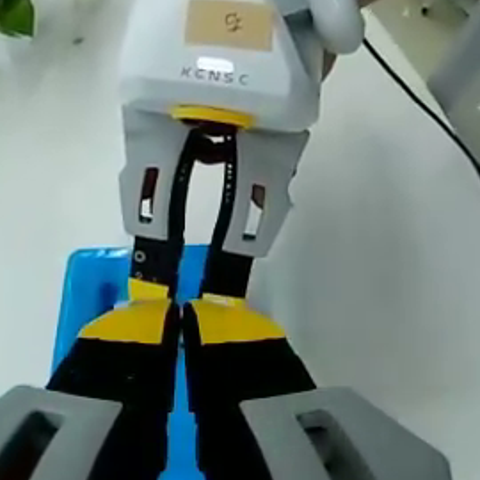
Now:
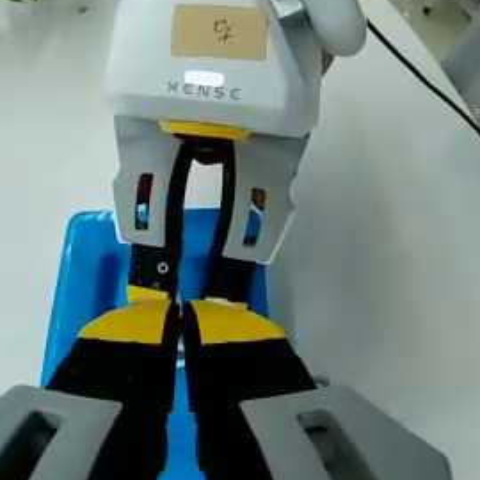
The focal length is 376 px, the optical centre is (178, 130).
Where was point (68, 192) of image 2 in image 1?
[69, 226]
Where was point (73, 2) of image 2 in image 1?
[70, 33]
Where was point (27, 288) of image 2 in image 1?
[35, 315]
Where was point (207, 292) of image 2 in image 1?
moved
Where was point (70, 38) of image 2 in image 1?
[66, 71]
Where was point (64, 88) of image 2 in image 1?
[63, 123]
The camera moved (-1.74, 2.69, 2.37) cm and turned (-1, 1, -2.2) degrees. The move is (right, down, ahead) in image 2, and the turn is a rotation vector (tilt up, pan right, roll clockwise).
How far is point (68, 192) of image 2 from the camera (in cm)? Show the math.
In image 1: (69, 226)
Lens distortion: too large to triangulate
Depth by eye: about 31.4 cm
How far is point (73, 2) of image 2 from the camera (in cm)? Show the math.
In image 1: (70, 33)
Lens distortion: too large to triangulate
Depth by eye: about 58.0 cm
